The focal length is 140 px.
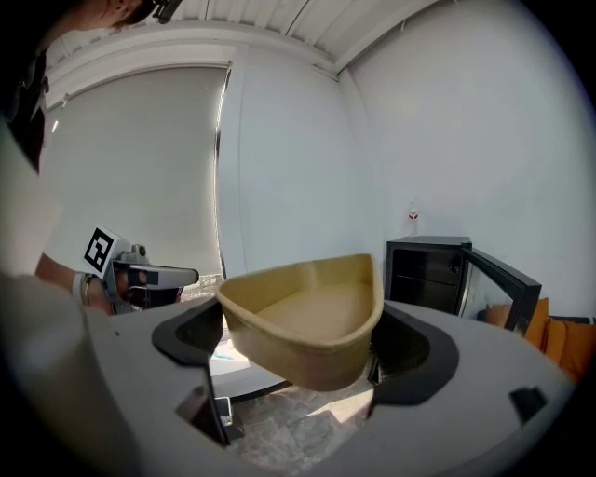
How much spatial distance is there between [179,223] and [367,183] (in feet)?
4.427

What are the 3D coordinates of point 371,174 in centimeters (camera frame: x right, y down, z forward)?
(59.8, -49.0, 101.8)

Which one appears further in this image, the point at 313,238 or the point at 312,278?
the point at 313,238

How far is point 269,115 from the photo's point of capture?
28.16 inches

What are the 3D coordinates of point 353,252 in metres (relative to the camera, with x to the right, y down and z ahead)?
(0.420, 0.137, 1.012)

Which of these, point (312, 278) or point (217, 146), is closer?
point (312, 278)

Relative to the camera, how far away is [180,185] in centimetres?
65.2

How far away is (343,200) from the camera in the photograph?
967mm

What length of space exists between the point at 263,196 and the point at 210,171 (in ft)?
1.285

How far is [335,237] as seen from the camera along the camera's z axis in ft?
3.055

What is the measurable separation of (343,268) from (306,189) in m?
0.755

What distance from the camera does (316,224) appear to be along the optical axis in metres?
0.860

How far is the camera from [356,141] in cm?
107.9

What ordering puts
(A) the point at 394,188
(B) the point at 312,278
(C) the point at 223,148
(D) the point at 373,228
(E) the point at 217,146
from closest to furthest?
(B) the point at 312,278 < (C) the point at 223,148 < (E) the point at 217,146 < (A) the point at 394,188 < (D) the point at 373,228

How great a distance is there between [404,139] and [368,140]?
32.0 cm

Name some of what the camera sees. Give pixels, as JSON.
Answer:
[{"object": "container", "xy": [306, 313]}]

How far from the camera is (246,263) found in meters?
0.664

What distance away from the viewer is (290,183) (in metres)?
0.780
